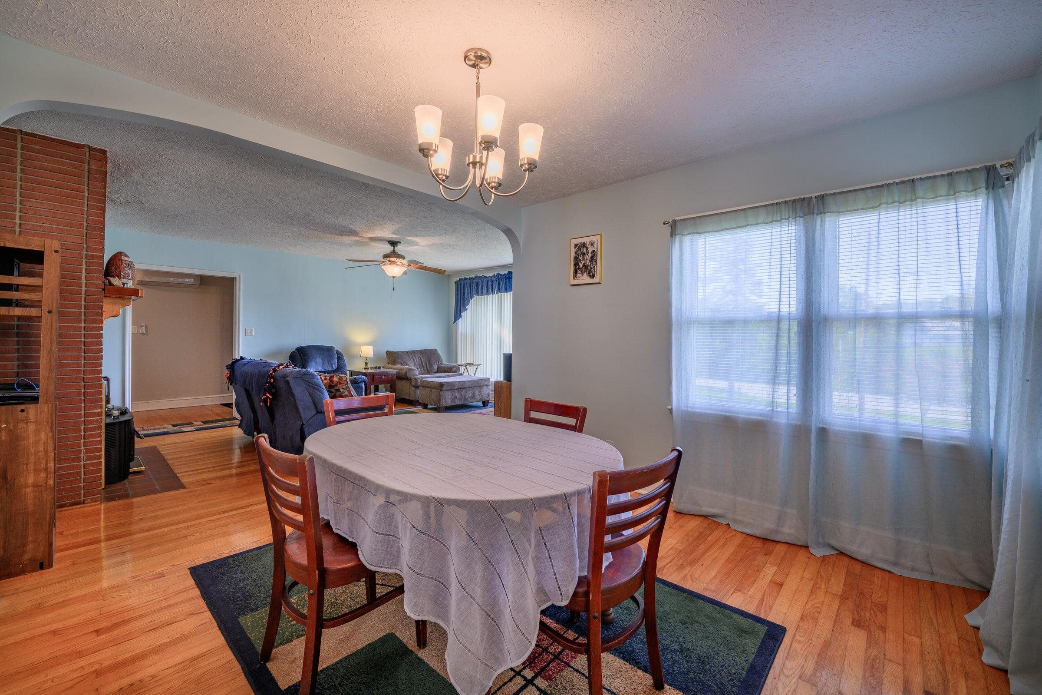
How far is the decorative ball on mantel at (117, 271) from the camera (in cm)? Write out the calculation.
Edges: (119, 251), (119, 286)
Physical span ≈ 25.0 cm
Apparent span = 286 − 251 = 35 px
Focal length ≈ 430 px
Distance = focal length × physical span ÷ apparent span = 430 × 25.0 ÷ 35 = 307.1 cm
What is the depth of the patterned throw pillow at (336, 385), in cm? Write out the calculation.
Edges: (317, 373), (355, 394)
Physical span ≈ 46.2 cm
Apparent span = √((355 − 317)² + (394 − 373)²) = 43 px
Distance = focal length × physical span ÷ apparent span = 430 × 46.2 ÷ 43 = 462.0 cm
